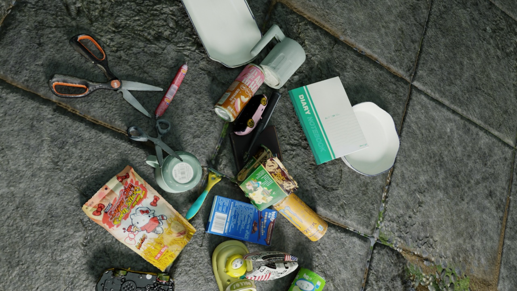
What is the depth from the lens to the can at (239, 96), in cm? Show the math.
Edge pixels: (259, 67), (220, 117)
True span across the view: about 15.3 cm
Span in the image = sqrt((259 - 220)^2 + (117 - 67)^2) = 63 px
Focal length: about 370 px
Distance = focal length * true span / span in the image = 370 * 15.3 / 63 = 89.9 cm
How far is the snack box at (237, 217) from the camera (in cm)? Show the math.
Edge pixels: (210, 212), (273, 229)
True span across the view: about 15.2 cm
Span in the image = sqrt((273 - 210)^2 + (229 - 212)^2) = 65 px
Distance = focal length * true span / span in the image = 370 * 15.2 / 65 = 86.5 cm
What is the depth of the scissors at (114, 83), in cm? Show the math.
Edge pixels: (69, 42), (162, 90)
True span across the view: about 22.3 cm
Span in the image = sqrt((162 - 69)^2 + (90 - 42)^2) = 105 px
Distance = focal length * true span / span in the image = 370 * 22.3 / 105 = 78.6 cm
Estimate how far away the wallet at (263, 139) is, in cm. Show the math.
Edge pixels: (232, 152), (278, 142)
True span across the view: about 11.6 cm
Span in the image = sqrt((278 - 232)^2 + (152 - 142)^2) = 47 px
Distance = focal length * true span / span in the image = 370 * 11.6 / 47 = 91.3 cm
